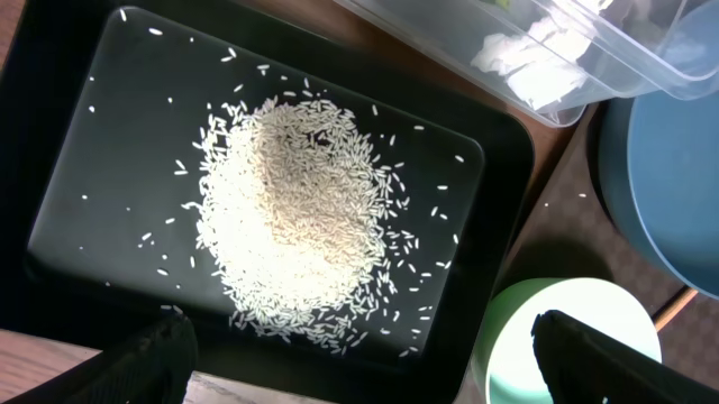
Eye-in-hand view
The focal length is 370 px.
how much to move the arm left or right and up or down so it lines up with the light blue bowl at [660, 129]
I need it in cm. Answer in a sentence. Relative to where the gripper currently aims, the light blue bowl at [660, 129] lies 22.7 cm to the right and 0.2 cm up.
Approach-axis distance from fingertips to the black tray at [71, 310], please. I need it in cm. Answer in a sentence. The black tray at [71, 310] lies ahead of the gripper tips, along the gripper axis, by 8.2 cm.
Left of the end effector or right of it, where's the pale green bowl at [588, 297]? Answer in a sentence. In this image, the pale green bowl at [588, 297] sits on the gripper's right.
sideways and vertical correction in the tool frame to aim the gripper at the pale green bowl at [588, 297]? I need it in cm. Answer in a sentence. The in-plane displacement from the gripper axis to the pale green bowl at [588, 297] amounts to 14.8 cm to the right and 8.8 cm down.
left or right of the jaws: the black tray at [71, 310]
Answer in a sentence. Compared with the jaws, the black tray at [71, 310] is off to the left.
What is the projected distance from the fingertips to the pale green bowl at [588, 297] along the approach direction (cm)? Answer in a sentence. Depth-wise, along the approach, the pale green bowl at [588, 297] lies in front of the fingers by 11.5 cm.
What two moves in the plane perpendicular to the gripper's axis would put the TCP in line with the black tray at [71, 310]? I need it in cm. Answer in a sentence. Aligning the claw with the black tray at [71, 310] in gripper coordinates takes 16.1 cm to the left and 7.0 cm down.
